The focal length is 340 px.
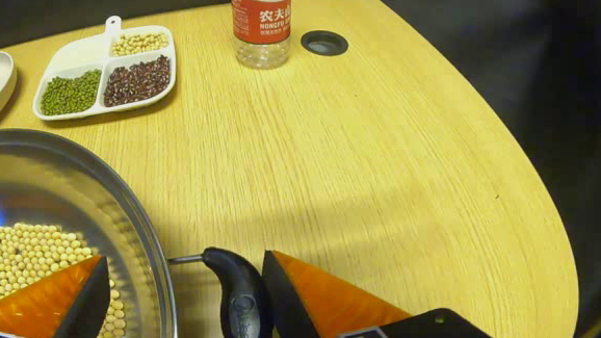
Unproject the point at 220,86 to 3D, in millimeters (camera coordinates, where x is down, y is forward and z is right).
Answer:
(-91, 313, -76)

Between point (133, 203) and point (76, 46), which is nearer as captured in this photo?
point (133, 203)

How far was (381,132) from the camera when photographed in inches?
11.38

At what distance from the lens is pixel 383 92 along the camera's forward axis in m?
0.322

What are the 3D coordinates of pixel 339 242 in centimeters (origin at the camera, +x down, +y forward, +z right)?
(5.6, 22.4, 2.9)

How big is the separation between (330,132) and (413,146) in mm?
75

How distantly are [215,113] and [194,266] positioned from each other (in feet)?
0.514

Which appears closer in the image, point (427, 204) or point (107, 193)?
point (107, 193)

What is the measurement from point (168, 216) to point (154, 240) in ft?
0.332

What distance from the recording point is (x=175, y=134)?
0.271 metres

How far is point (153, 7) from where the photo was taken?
389mm

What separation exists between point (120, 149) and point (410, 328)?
26.4 centimetres

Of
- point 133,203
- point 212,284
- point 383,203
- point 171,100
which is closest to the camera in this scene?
point 133,203

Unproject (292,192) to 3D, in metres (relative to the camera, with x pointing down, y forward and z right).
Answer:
(0.020, 0.246, -0.005)

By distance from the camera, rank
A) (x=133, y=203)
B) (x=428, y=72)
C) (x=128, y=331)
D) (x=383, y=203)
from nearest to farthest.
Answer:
(x=133, y=203) → (x=128, y=331) → (x=383, y=203) → (x=428, y=72)

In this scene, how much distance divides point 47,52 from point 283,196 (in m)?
0.399

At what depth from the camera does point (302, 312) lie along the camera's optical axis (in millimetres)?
108

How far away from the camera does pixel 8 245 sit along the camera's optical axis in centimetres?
17.2

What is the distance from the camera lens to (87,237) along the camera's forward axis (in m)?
0.184

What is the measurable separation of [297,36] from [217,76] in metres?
0.122

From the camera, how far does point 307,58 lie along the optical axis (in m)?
0.349

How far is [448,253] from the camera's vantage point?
0.731 feet

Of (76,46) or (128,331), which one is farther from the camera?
(76,46)
